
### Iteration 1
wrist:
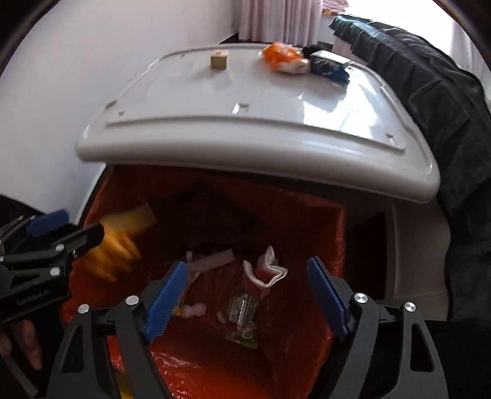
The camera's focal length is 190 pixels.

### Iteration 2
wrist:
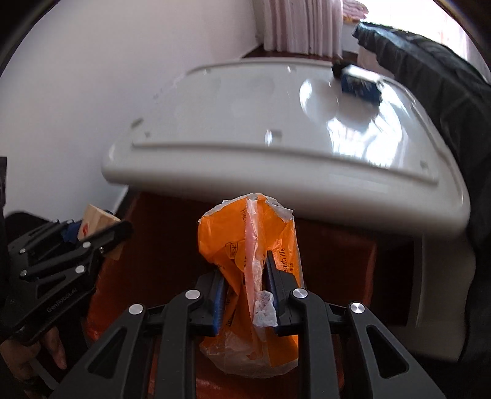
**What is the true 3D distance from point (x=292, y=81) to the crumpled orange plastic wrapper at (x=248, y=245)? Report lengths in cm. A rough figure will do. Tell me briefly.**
Around 37 centimetres.

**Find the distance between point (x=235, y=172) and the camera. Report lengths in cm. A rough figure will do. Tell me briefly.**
20 centimetres from the camera.

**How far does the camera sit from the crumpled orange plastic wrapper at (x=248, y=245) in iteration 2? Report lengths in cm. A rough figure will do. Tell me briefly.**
Around 10 centimetres.

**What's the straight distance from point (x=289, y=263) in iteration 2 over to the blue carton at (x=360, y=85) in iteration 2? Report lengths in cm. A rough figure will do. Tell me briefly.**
approx 34 centimetres

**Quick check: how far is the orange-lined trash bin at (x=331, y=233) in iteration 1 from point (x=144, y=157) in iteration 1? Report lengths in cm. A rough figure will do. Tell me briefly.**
Close to 25 centimetres.

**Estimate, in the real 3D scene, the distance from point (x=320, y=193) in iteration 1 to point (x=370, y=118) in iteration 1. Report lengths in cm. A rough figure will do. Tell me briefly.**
About 17 centimetres.

